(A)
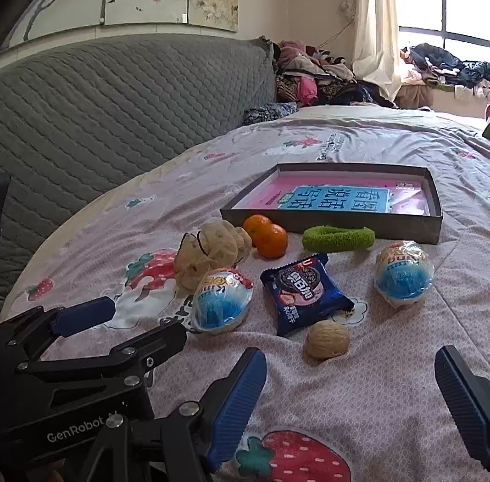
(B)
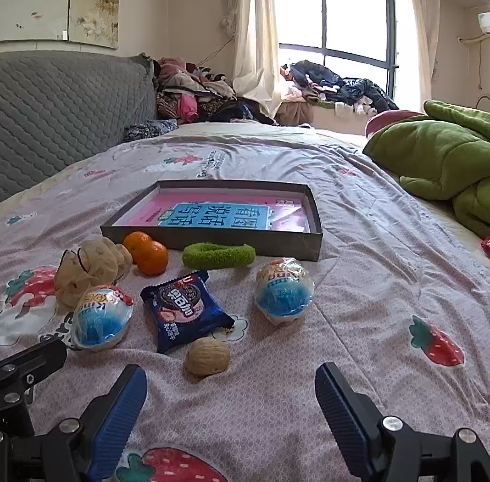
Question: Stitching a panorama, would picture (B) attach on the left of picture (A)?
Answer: No.

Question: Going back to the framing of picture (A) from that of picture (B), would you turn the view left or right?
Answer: Left.

